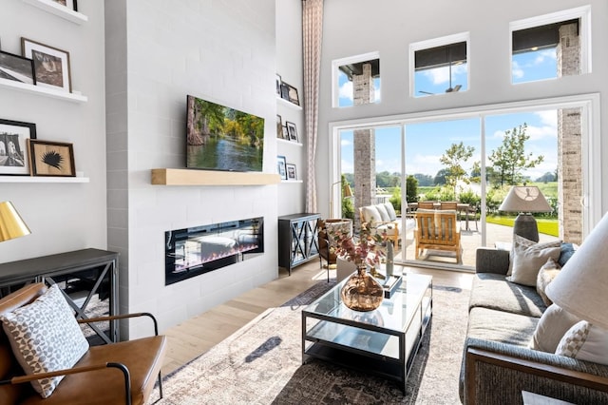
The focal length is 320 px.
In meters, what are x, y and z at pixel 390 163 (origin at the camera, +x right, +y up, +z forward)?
(1.41, 0.63, 5.29)

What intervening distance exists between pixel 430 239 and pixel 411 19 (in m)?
3.36

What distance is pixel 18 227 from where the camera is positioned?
1.55 meters

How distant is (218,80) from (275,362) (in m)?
2.83

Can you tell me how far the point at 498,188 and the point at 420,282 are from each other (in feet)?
8.25

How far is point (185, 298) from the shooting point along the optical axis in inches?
123

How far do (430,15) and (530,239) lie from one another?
349 cm

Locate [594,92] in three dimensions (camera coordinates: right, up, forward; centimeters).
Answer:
(362, 137, 405)

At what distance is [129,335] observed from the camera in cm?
262

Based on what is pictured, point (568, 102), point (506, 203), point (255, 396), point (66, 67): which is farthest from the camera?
point (568, 102)

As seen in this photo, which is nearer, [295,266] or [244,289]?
[244,289]

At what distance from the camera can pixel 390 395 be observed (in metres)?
2.00

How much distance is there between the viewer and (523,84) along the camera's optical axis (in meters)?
4.38

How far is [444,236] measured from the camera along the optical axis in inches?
191

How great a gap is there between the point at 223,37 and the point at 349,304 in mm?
3072

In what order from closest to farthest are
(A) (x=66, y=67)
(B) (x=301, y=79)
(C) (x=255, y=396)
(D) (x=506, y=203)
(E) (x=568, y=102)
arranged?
1. (C) (x=255, y=396)
2. (A) (x=66, y=67)
3. (D) (x=506, y=203)
4. (E) (x=568, y=102)
5. (B) (x=301, y=79)

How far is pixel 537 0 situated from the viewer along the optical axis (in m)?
4.29

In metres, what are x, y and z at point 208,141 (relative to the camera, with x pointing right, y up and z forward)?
(-0.94, 0.60, 3.20)

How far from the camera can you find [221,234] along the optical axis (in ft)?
11.7

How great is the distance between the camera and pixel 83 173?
2.56 metres

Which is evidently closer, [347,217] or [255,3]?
[255,3]

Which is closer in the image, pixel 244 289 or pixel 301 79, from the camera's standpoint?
pixel 244 289

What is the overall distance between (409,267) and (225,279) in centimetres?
290
